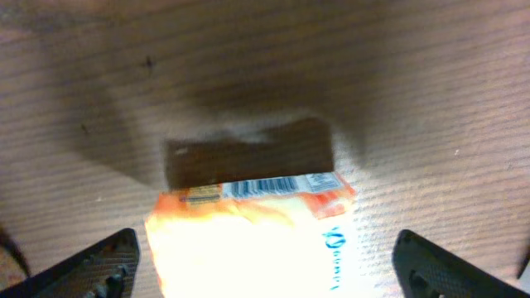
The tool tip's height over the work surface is 3 centimeters.
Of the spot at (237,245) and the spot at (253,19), the spot at (253,19) is lower.
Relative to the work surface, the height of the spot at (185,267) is 3 centimeters.
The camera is 10 centimeters above the work surface.
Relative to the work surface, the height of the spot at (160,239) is 3 centimeters.
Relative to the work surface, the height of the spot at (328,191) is 2 centimeters.
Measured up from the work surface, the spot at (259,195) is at 2 centimeters.
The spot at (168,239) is 3 centimeters above the work surface.
